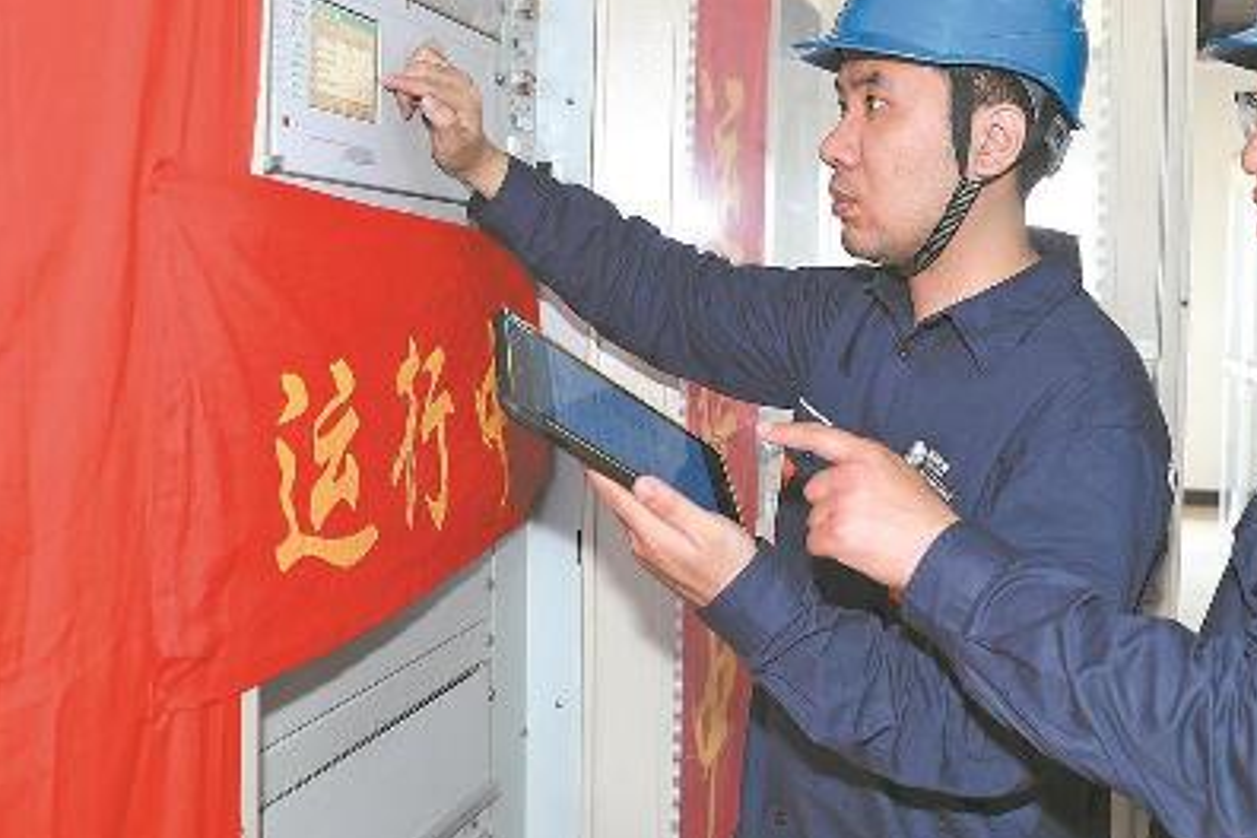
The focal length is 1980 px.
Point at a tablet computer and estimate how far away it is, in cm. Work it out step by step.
Pixel: (604, 420)
Edges: (496, 328), (741, 515)
Size in the image = √((741 - 496)² + (515 - 328)²) = 308 px
Real size ≈ 21.4 cm
Distance = focal length · real size / size in the image = 1980 · 21.4 / 308 = 137.6 cm
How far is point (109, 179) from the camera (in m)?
1.074
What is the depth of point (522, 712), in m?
1.898
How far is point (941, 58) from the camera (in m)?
1.585
